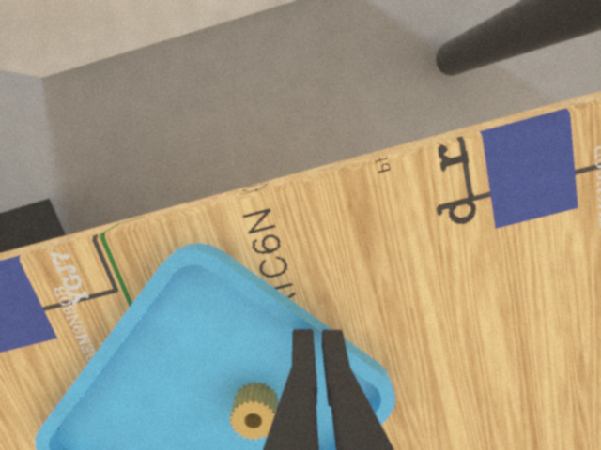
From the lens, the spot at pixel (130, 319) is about 6.7 inches away.
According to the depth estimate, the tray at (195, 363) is 7.3 inches from the camera.
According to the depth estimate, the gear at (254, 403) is 6.9 inches from the camera.
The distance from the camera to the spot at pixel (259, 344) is 7.2 inches.
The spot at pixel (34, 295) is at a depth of 7.1 inches.
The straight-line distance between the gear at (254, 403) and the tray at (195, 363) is 1.4 inches.
